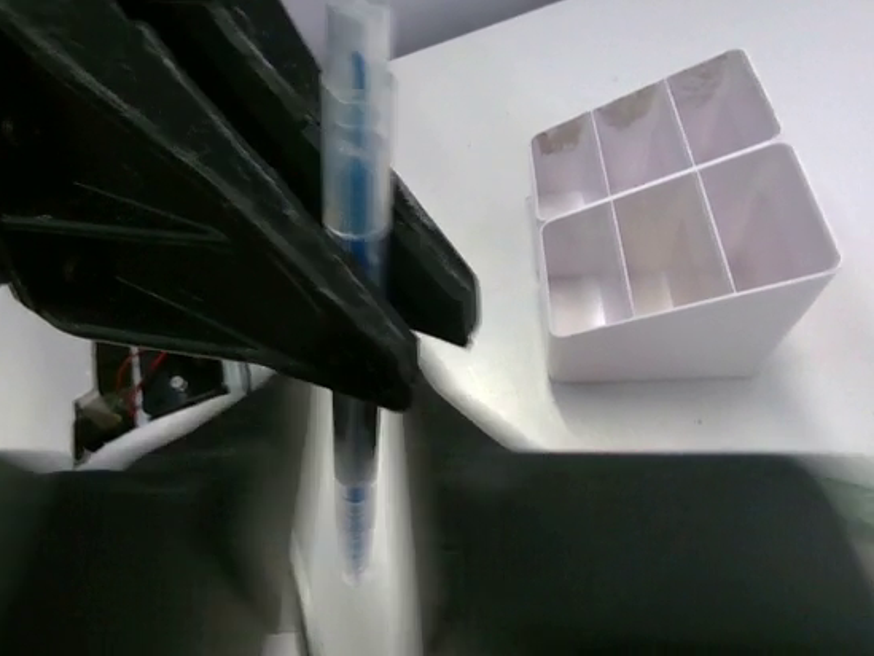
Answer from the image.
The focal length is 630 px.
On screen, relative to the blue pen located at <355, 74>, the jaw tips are lower.
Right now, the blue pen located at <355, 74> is 81mm from the gripper tips.
